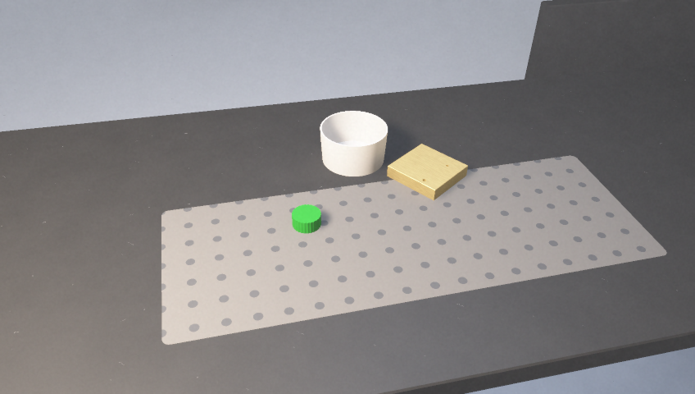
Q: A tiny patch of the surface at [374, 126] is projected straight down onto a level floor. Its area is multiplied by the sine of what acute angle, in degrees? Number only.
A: 3
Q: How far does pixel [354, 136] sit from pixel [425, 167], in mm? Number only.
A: 136
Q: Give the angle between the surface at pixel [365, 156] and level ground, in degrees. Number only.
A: 87
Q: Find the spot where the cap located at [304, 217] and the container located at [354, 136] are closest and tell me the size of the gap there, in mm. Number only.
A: 98
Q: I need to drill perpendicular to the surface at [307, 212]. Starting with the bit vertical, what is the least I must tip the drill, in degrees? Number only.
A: 0
